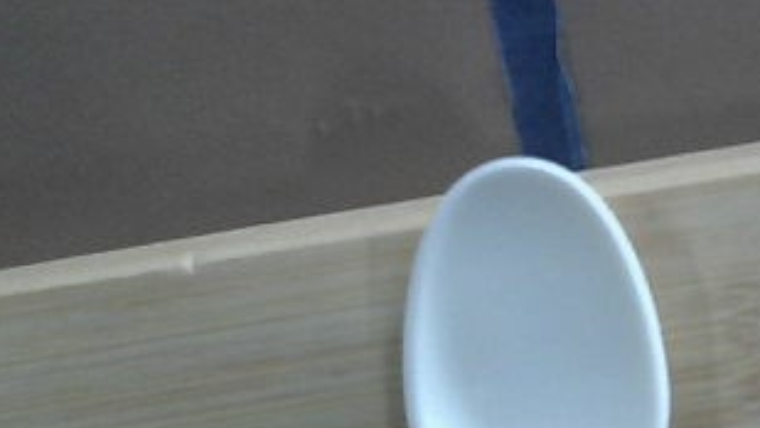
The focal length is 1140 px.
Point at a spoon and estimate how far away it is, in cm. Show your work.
Pixel: (532, 402)
Opposite edges: (407, 413), (670, 413)
Apparent size = 670 - 407 = 263 px
True size ≈ 3.3 cm
Depth = focal length · true size / apparent size = 1140 · 3.3 / 263 = 14.3 cm
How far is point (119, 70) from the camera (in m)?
0.170
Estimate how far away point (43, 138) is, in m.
0.171
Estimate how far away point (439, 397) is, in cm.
14.5
